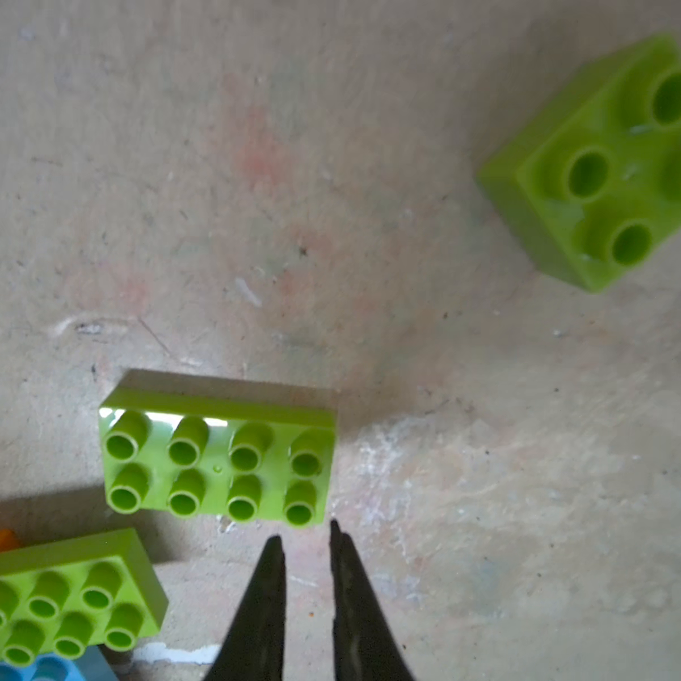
Q: Does the lime green brick at (x=60, y=597) lie closer than 0.033 meters to the tips of the claw?
A: No
